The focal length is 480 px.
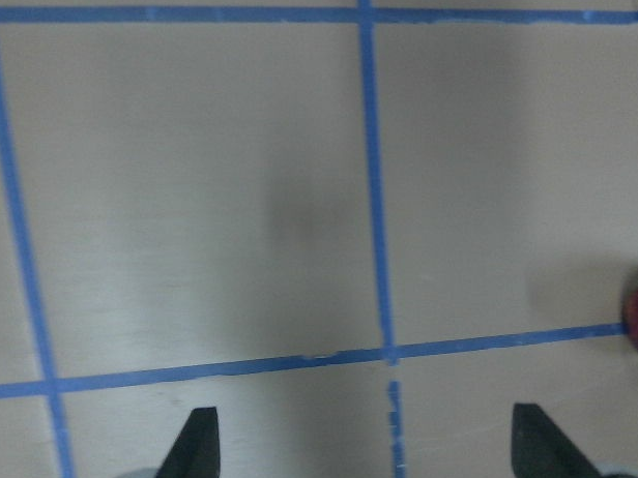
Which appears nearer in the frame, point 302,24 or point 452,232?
point 302,24

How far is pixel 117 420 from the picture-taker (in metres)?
0.353

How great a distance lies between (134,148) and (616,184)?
35.8 cm

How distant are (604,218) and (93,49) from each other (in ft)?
1.281

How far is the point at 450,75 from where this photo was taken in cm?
34.5

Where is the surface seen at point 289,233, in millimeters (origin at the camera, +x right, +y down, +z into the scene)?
(-21, -4, 348)

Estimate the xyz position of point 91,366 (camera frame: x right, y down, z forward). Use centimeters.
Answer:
(-16.4, 9.2, 34.7)

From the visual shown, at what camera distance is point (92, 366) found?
0.347 m

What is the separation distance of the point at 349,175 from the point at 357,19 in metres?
0.109

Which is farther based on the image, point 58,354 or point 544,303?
point 544,303

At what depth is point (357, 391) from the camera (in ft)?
1.195

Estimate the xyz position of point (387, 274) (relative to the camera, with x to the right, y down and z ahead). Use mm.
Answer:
(51, 27, 357)

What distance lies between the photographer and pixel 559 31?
1.141 ft

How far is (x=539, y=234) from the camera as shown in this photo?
363 millimetres

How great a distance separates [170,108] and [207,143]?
0.112 ft

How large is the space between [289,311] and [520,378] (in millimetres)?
190

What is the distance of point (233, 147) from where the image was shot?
0.339 meters

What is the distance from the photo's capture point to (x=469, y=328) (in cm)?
36.6

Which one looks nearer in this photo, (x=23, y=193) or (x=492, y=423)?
(x=23, y=193)

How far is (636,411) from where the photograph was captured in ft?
1.259

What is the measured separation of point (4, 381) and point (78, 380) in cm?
5.1
